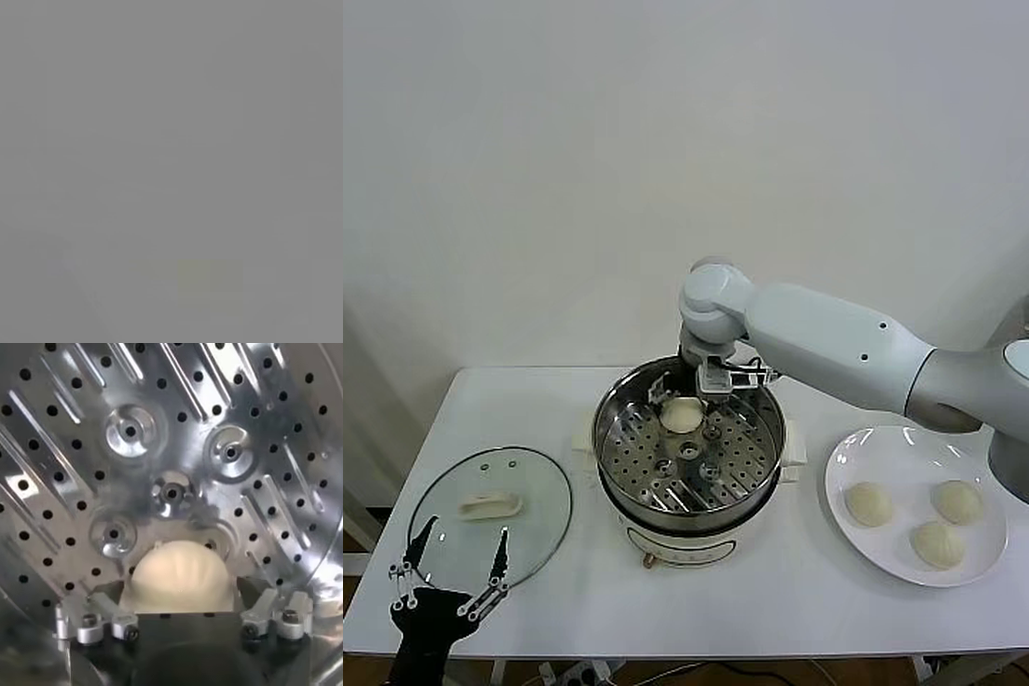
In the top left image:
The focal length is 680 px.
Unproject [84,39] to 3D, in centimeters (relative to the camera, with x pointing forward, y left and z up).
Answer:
(69.4, 7.8, 12.4)

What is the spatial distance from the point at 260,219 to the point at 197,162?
8.3 centimetres

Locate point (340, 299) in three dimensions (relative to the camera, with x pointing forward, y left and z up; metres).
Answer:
(0.655, -0.169, -0.127)

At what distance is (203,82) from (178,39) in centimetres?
4.6

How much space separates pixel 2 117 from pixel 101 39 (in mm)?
123

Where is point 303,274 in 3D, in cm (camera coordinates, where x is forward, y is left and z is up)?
(66.1, -13.2, -10.3)

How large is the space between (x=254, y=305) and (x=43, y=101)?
0.29 m

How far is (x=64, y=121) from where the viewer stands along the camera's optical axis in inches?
27.61

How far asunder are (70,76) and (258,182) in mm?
208

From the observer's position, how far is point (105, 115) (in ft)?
2.27

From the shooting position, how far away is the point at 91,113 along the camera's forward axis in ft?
2.28

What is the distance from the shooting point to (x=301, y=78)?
654 millimetres

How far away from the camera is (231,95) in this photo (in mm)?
668

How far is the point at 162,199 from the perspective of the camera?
2.247 ft

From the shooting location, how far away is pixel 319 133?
65.2cm

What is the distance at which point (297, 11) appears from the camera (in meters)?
0.65

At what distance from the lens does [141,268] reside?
0.69m

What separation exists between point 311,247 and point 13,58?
34.2 cm
